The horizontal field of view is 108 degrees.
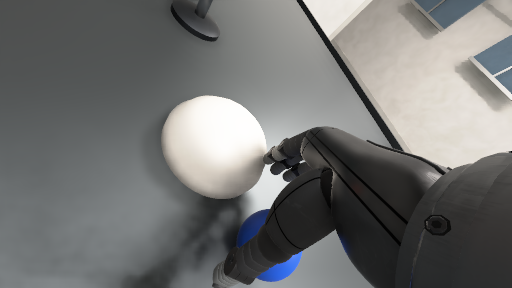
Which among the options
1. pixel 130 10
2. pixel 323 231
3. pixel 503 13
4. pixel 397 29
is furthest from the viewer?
pixel 397 29

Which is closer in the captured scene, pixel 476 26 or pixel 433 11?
pixel 476 26

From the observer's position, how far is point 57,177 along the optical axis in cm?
11.2

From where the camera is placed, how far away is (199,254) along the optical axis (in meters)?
0.139

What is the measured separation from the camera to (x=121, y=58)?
0.179 meters

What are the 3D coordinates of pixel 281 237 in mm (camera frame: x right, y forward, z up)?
(11, 79, -39)

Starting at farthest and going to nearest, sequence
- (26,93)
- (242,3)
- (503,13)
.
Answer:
(503,13)
(242,3)
(26,93)

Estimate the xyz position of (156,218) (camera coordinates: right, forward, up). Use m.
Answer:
(-0.070, 0.133, -0.053)

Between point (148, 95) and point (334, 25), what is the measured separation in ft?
9.308

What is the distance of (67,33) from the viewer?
159 millimetres

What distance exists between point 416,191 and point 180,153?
14.2 cm

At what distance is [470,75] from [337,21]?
13.403 feet

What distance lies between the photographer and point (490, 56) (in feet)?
12.302

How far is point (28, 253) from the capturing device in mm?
93

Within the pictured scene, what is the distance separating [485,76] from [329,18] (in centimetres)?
429.6

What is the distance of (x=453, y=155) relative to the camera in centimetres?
426.6

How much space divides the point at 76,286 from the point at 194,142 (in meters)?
0.100

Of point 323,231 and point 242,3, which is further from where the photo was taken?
point 242,3

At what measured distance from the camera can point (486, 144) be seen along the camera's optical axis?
3921 millimetres

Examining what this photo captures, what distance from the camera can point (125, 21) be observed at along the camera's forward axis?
20.5 cm

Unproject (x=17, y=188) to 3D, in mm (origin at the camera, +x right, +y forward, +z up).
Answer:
(-128, 101, -24)

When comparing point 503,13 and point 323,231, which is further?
point 503,13

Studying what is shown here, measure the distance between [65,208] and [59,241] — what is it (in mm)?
17
